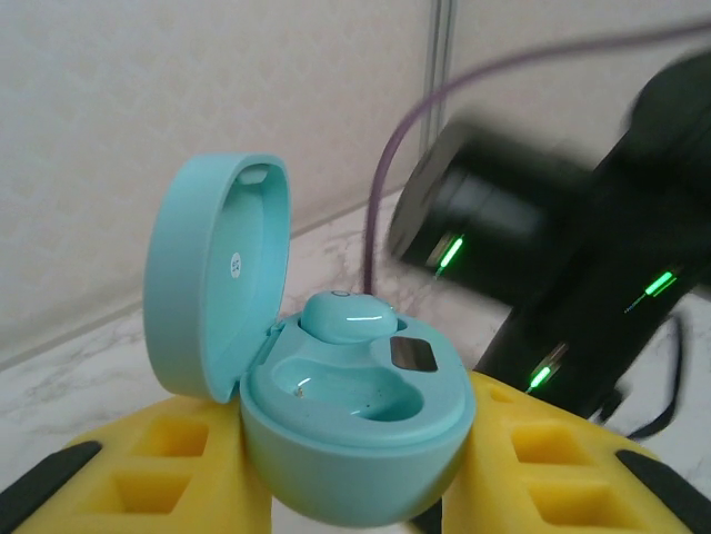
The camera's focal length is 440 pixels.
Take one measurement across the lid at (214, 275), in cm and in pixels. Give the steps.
Actual span ≈ 3.6 cm
Endpoints: (196, 396), (234, 154)
Apparent span = √((234 − 196)² + (396 − 154)²) = 245 px
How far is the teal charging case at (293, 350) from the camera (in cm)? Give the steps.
Actual span ≈ 5.7 cm
Endpoints: (161, 208), (434, 501)
Apparent span = √((434 − 161)² + (501 − 208)²) = 400 px
Distance = focal length × actual span ÷ apparent span = 440 × 5.7 ÷ 400 = 6.3 cm
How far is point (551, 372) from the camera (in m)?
0.19
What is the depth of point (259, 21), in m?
0.56
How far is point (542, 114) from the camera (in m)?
0.74
